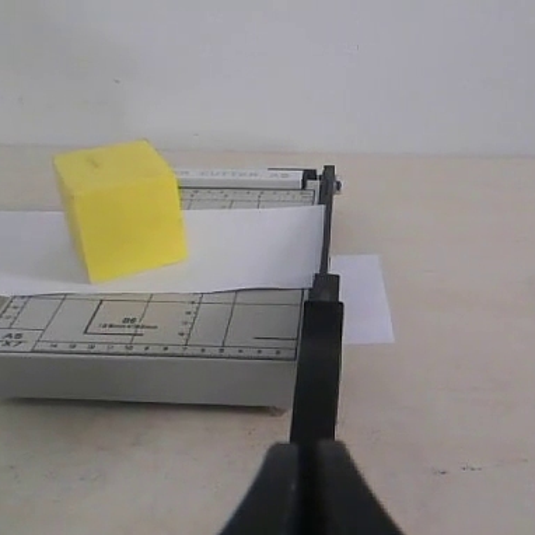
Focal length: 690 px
Query: To get to the white paper at <366, 318>, does the yellow cube at <121, 199> need to travel up or down in the frame?
Result: down
Query: Looking at the gripper camera image, is the yellow cube at <121, 199> narrower than 5.4 inches? Answer yes or no.
Result: yes
Query: In the picture, is the yellow cube at <121, 199> further left or further right than the white paper at <366, 318>?
Result: left
